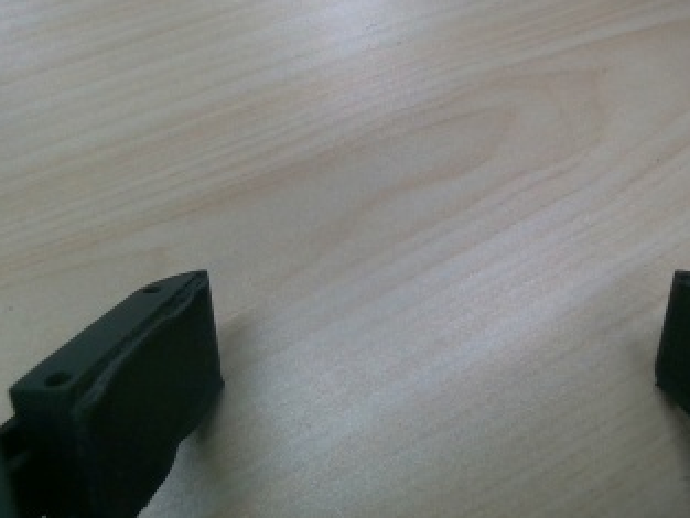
So how far away from us is the spot at pixel [561, 404] in this picture?

The depth is 0.094 metres.

Please give distance of the spot at pixel [164, 146] from the spot at pixel [236, 329].

Best guess: 0.059 metres.

The spot at pixel [164, 146] is how far from the camera?

Roughly 0.135 metres from the viewpoint.

